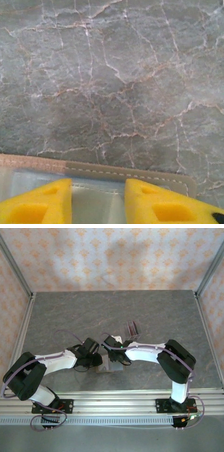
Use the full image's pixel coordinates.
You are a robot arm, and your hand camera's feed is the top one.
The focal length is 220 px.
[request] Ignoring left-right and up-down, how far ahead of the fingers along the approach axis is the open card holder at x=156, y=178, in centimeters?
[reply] 0.6 centimeters along the approach axis.
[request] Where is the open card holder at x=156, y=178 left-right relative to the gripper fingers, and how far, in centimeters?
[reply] 2.5 centimeters to the right.
